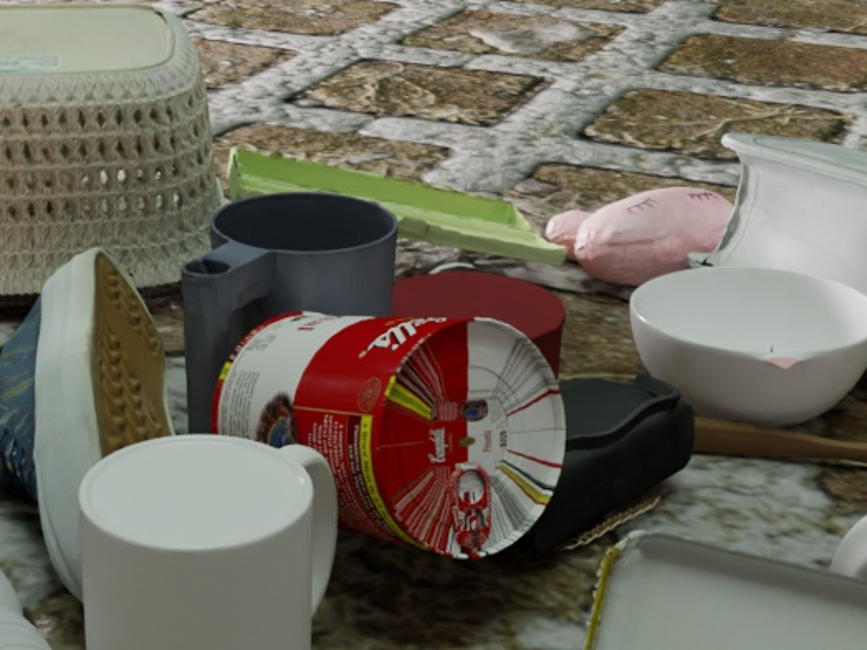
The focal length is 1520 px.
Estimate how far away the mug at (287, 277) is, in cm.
67.7
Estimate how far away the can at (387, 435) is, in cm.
58.5
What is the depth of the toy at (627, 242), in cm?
89.8
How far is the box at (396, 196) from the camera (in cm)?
89.8
